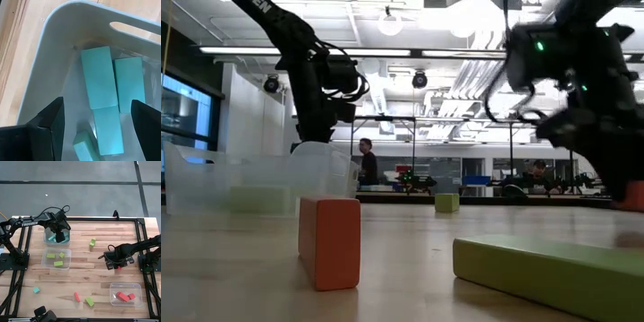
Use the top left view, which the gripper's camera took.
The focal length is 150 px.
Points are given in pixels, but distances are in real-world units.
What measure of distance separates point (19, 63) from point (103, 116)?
12.3cm

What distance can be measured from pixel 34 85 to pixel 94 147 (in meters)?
0.113

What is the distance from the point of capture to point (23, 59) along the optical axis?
0.618ft

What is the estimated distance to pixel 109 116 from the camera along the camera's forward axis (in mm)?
160

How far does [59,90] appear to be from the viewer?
0.170 metres

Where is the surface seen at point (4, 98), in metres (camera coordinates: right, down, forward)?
(-0.097, 0.023, 0.196)

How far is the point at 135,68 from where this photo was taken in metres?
0.151

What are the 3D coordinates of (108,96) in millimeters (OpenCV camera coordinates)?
(28, 16, 144)

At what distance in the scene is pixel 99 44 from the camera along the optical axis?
0.542ft

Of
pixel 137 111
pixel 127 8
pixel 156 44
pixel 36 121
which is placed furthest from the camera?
pixel 127 8

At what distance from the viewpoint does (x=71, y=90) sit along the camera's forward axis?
0.178 metres

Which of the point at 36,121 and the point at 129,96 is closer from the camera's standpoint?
the point at 36,121

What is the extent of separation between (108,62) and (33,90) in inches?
2.84

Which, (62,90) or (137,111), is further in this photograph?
(62,90)

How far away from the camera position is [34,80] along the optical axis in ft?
0.360

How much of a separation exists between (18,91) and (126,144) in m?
0.153

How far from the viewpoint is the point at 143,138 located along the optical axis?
0.081 m

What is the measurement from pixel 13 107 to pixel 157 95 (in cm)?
18.1

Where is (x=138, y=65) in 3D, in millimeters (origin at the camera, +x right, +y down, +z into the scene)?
(62, -16, 150)

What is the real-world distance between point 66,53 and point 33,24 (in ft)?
0.218

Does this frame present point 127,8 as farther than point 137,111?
Yes

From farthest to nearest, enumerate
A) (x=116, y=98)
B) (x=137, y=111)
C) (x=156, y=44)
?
(x=116, y=98)
(x=156, y=44)
(x=137, y=111)

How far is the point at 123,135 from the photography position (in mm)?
175
